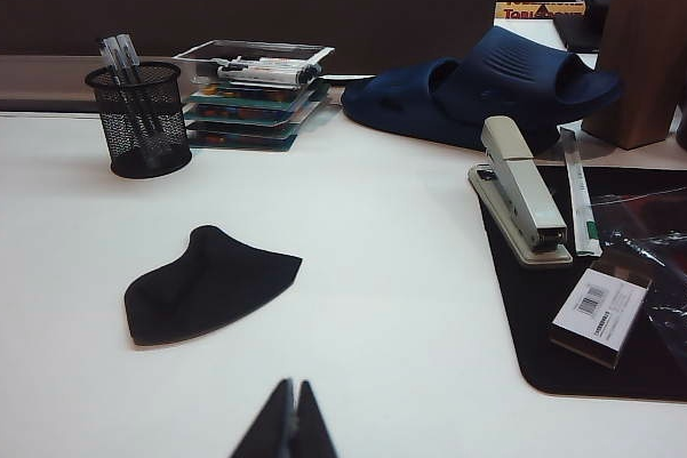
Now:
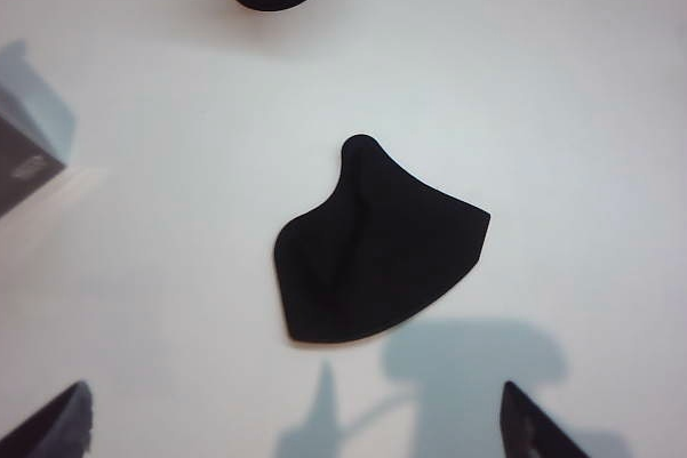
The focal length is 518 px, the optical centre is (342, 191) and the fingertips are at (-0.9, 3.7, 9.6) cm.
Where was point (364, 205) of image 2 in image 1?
[206, 259]
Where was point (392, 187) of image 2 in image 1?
[229, 249]
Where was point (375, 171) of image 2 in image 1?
[216, 242]
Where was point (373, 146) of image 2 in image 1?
[215, 230]
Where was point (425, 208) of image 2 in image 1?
[255, 259]
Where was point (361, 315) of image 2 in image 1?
[194, 320]
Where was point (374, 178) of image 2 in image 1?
[215, 245]
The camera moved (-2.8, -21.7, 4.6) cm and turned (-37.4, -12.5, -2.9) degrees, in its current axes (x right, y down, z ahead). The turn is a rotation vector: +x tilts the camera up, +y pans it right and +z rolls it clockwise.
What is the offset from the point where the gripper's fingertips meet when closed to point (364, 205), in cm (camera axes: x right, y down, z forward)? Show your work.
In image 1: (206, 259)
Lens distortion: small
Without the rotation = (206, 259) rotated by (37.4, 12.5, 2.9) degrees = (321, -110)
Shift in y = -110 − 205 = -315 px
Pixels from centre = -110 − 191 = -301 px
Depth = (focal length × move down − pixels from centre × move ahead) / shift = (518 × (-21.7) − (-301) × 4.6) / (-315) = (-11240.6 − (-1384.6)) / (-315) = -9856 / (-315) = 31.3 cm
Right of the camera = (x − centre x) × depth / focal length = (364 − 342) × 31.3 / 518 = 1.3 cm
Down from the camera = (y − centre y) × depth / focal length = (205 − 191) × 31.3 / 518 = 0.8 cm
From the fingertips = (right, down, depth) − fingertips = (1.3, 0.8, 31.3) − (-0.9, 3.7, 9.6) = (2.2, -2.9, 21.7) cm
Between the fingers? no
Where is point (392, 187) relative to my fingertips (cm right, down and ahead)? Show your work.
In image 1: (229, 249)
Lens distortion: small
Without the rotation = (229, 249) rotated by (37.4, 12.5, 2.9) degrees = (346, -122)
Shift in y = -122 − 187 = -309 px
Pixels from centre = -122 − 191 = -313 px
Depth = (focal length × move down − pixels from centre × move ahead) / shift = (518 × (-21.7) − (-313) × 4.6) / (-309) = (-11240.6 − (-1439.8)) / (-309) = -9800.8 / (-309) = 31.7 cm
Right of the camera = (x − centre x) × depth / focal length = (392 − 342) × 31.7 / 518 = 3.1 cm
Down from the camera = (y − centre y) × depth / focal length = (187 − 191) × 31.7 / 518 = -0.2 cm
From the fingertips = (right, down, depth) − fingertips = (3.1, -0.2, 31.7) − (-0.9, 3.7, 9.6) = (4.0, -3.9, 22.1) cm
Between the fingers? no
